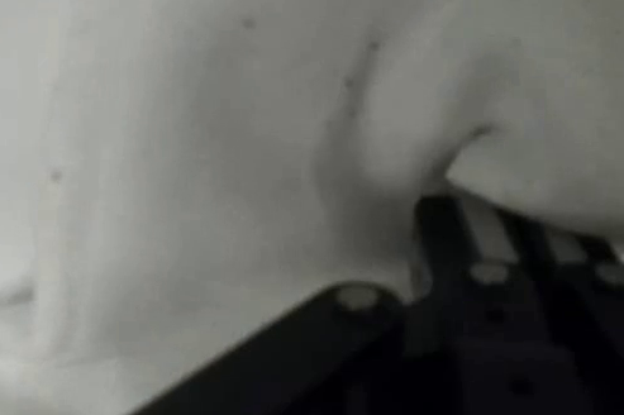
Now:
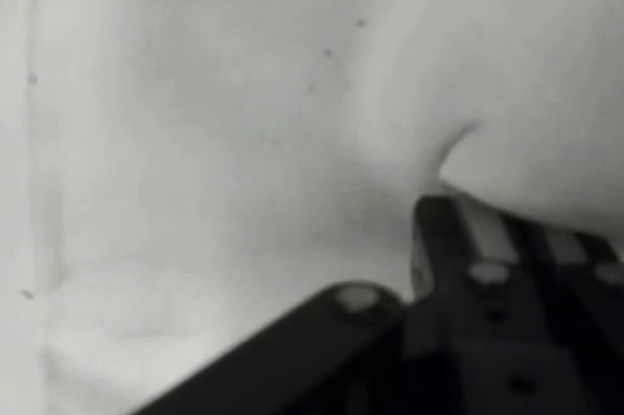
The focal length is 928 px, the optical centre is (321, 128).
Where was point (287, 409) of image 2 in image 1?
on the gripper
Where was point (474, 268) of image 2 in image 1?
on the gripper
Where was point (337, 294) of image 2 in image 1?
on the gripper
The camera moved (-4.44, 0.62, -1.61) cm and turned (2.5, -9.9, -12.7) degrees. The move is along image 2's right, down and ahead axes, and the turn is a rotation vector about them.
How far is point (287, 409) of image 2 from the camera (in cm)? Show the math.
Same point in image 1: it moves with the camera, so can't triangulate
Depth ~ 10.1 cm
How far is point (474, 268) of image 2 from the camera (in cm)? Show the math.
Same point in image 1: it moves with the camera, so can't triangulate
Depth ~ 13.2 cm
